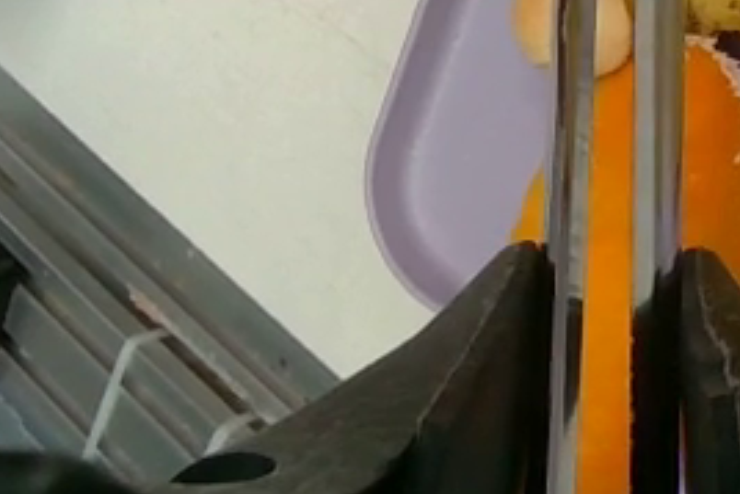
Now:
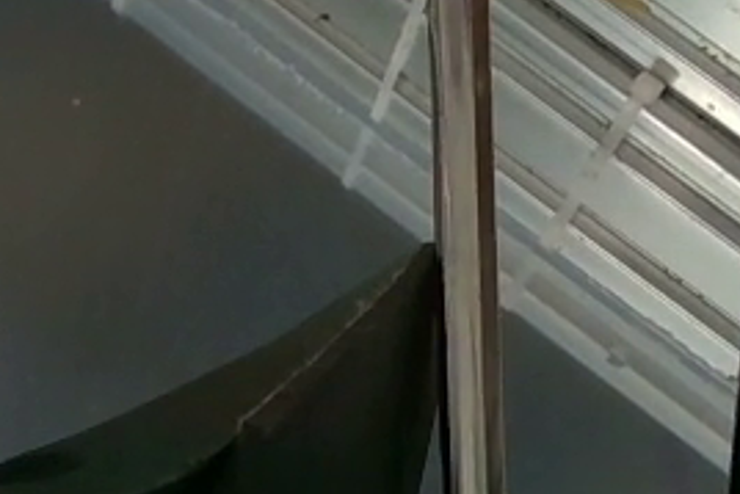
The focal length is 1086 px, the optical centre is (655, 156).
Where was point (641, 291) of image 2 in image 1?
out of view
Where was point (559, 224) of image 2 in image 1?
out of view
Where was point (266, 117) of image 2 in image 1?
out of view
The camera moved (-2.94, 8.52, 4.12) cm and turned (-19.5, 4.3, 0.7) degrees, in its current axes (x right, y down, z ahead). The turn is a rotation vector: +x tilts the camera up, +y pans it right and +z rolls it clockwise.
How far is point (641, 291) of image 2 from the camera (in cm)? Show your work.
In image 1: out of view, so can't triangulate
Depth by eye ~ 33.0 cm
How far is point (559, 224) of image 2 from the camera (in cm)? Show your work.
In image 1: out of view, so can't triangulate
Depth by eye ~ 33.3 cm
